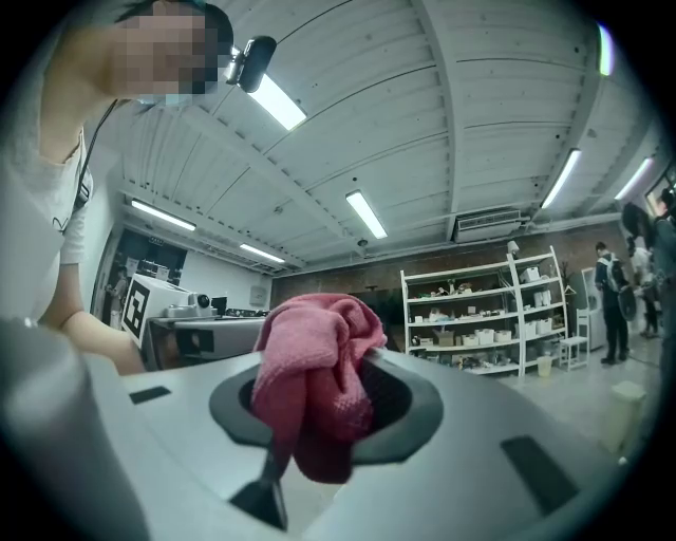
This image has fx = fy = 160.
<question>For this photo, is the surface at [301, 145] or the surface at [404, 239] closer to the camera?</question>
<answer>The surface at [301, 145].</answer>
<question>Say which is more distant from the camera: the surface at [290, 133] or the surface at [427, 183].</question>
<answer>The surface at [427, 183].</answer>
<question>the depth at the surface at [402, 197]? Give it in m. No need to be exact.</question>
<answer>2.3 m.</answer>
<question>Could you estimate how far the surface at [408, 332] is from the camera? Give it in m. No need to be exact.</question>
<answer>2.7 m.</answer>
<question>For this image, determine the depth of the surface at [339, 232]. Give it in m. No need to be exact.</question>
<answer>3.2 m.</answer>
